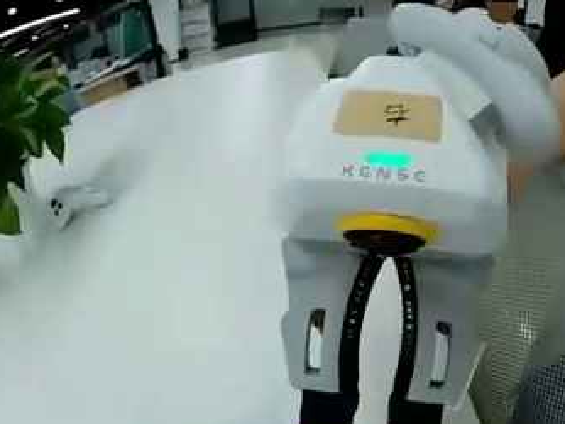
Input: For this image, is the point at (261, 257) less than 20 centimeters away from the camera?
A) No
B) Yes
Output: A
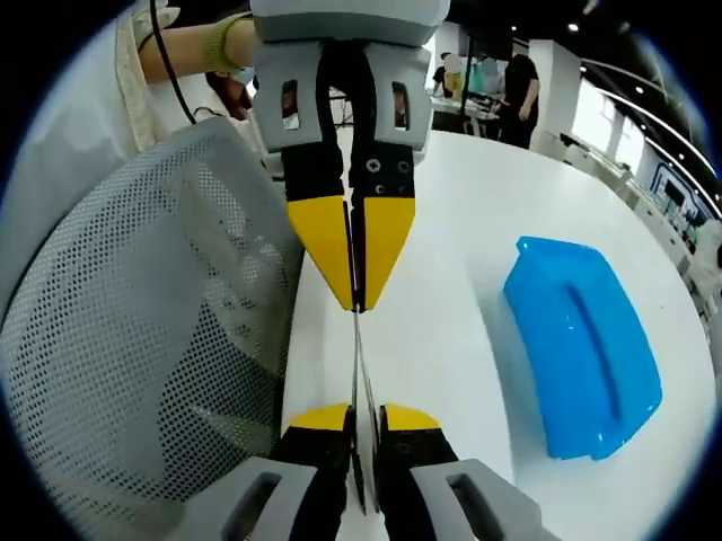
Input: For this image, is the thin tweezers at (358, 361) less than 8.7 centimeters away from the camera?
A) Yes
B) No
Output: B
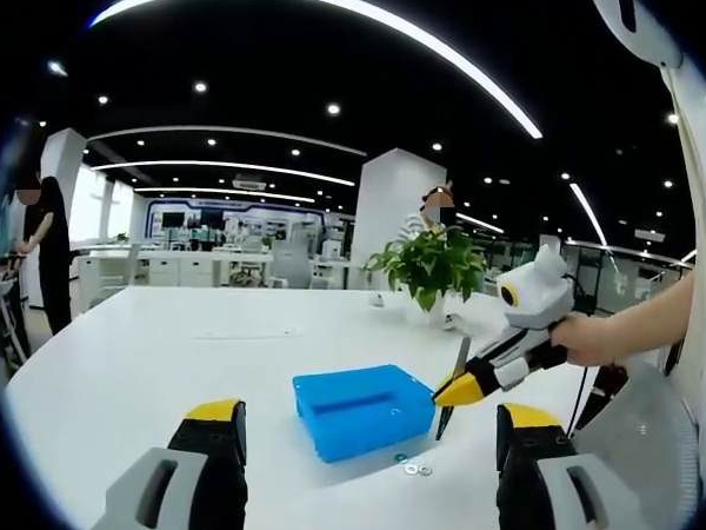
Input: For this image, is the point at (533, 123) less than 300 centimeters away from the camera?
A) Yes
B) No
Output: A
